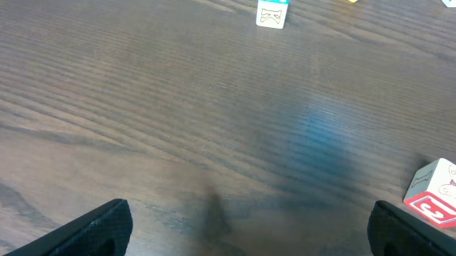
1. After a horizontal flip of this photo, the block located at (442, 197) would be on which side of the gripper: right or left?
left
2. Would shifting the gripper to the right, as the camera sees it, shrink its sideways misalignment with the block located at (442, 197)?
yes
